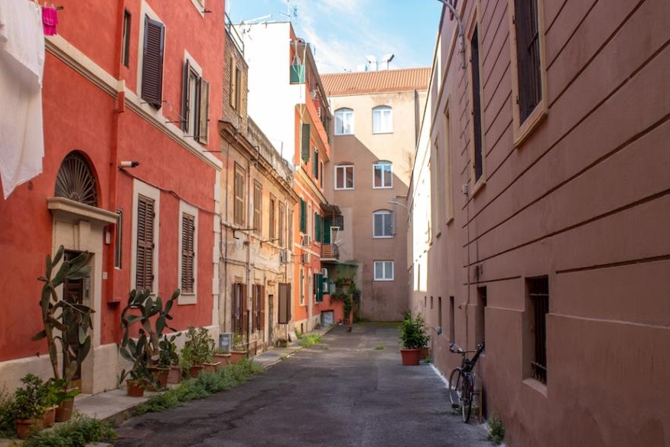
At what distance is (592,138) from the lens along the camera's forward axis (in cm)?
420

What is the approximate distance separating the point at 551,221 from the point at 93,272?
23.3ft

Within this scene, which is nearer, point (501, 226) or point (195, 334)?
point (501, 226)

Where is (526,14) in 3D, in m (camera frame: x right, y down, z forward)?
(1.87, -2.05, 6.44)

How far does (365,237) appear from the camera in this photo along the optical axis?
39.4m

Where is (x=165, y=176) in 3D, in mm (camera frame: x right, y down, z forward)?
(-3305, -917, 12568)

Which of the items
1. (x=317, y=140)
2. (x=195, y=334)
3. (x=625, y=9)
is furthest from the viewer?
(x=317, y=140)

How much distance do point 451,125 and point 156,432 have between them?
7.70m

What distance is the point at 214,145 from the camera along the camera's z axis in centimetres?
1555

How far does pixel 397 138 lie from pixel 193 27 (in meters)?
26.7

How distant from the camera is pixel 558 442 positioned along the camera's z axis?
497 cm

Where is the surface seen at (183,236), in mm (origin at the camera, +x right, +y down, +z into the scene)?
(-3203, 284, 13658)

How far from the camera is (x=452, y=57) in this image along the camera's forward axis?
12.4m

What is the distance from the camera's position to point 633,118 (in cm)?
352

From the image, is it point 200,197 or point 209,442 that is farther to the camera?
point 200,197

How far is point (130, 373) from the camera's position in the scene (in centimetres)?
1006

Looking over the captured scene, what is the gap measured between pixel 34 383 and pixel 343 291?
1239 inches

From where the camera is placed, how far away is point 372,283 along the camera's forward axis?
38.8 meters

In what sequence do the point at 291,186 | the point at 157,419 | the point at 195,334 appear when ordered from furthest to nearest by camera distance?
the point at 291,186
the point at 195,334
the point at 157,419

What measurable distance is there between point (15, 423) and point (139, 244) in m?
5.05

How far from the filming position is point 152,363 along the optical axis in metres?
10.8

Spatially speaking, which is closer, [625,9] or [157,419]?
[625,9]

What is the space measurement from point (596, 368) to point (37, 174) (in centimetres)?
619
